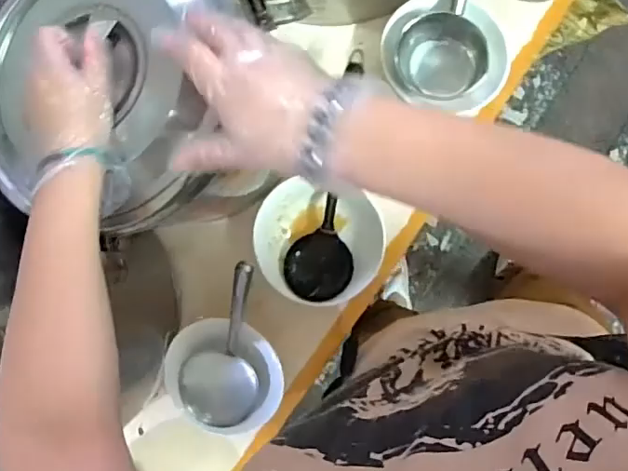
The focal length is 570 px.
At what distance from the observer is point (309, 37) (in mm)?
801

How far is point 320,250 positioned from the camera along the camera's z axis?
0.778 m

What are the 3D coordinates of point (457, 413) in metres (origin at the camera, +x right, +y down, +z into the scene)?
(0.067, 0.084, 0.256)

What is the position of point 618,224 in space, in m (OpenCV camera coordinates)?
(0.153, -0.007, 0.261)

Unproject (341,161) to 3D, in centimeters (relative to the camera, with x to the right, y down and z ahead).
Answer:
(1.6, -4.4, 33.6)

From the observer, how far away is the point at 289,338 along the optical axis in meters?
0.874

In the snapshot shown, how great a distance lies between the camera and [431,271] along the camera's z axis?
4.575 feet

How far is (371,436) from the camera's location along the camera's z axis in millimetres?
270

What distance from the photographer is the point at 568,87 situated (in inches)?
52.86

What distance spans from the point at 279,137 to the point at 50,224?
171 mm

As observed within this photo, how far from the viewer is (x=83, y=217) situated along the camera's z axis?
1.247ft

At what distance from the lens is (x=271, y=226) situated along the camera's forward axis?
2.562 ft

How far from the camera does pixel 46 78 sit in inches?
15.97
